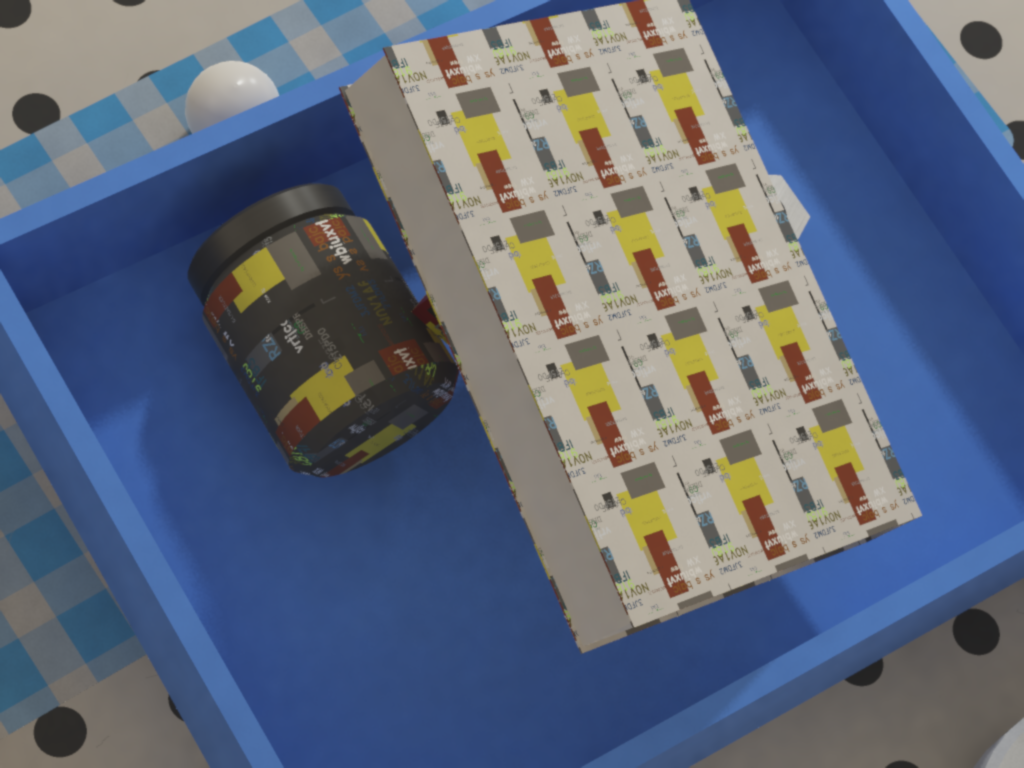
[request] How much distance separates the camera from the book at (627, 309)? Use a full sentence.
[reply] Along the camera's viewing axis, the book at (627, 309) is 39.1 inches out.
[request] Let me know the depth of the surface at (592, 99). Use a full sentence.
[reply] In camera coordinates, the surface at (592, 99) has a depth of 40.2 inches.
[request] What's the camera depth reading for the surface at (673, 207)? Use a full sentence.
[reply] Seen from the camera, the surface at (673, 207) lies at a depth of 40.3 inches.
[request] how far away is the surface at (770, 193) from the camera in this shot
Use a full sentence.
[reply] The distance between the camera and the surface at (770, 193) comes out to 41.6 inches.
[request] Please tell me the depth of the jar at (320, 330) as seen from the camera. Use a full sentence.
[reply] Relative to the camera, the jar at (320, 330) sits at a depth of 40.2 inches.
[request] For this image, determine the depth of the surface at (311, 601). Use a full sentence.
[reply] The z-distance from the camera to the surface at (311, 601) is 41.6 inches.
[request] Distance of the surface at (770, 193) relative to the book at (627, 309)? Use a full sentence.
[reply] Taking depth into account, the book at (627, 309) and the surface at (770, 193) are 3.9 inches apart.
